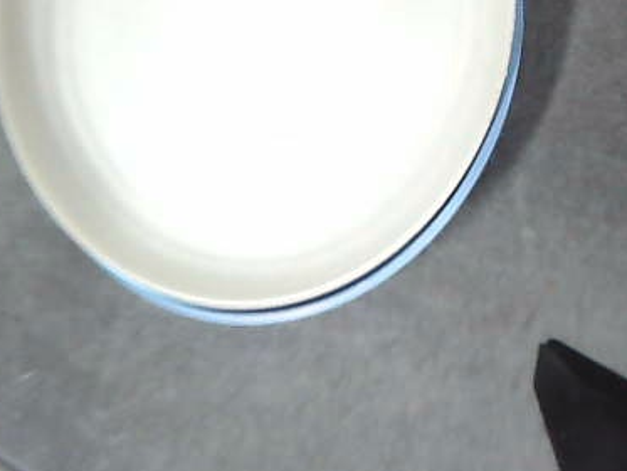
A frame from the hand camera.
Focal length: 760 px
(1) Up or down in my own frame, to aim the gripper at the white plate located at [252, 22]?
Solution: Up
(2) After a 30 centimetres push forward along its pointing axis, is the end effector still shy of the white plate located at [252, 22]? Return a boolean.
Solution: False
